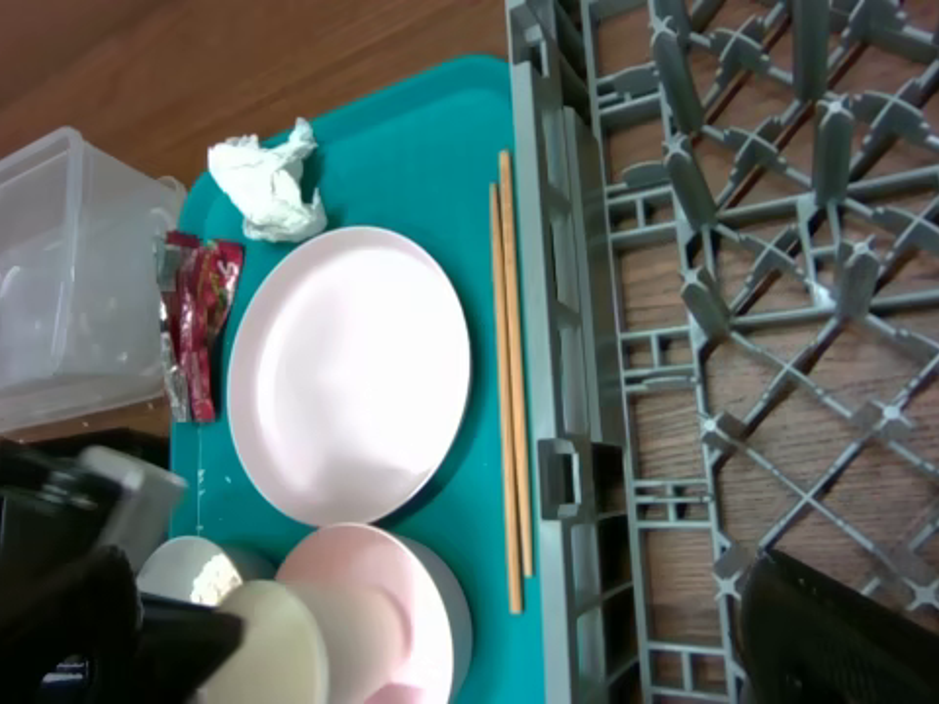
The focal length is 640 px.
Would a leftward move of the gripper carry it away from the stick at column 513, row 351? Return JSON.
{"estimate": true}
What horizontal direction, left or right, takes the tissue at column 257, row 173 to the teal tray at column 405, row 159 in this picture? Return JSON.
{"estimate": "right"}
which way does the stick at column 513, row 351 move in the image to get to the tissue at column 257, row 173, up or down? Return JSON.
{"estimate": "up"}
For the gripper to back away from the teal tray at column 405, row 159, is the correct image-space direction up or down? Return JSON.
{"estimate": "down"}
Picture the gripper moving 10 centimetres forward the way it points: would its fingertips end up past the stick at column 513, row 351? Return JSON.
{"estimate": false}
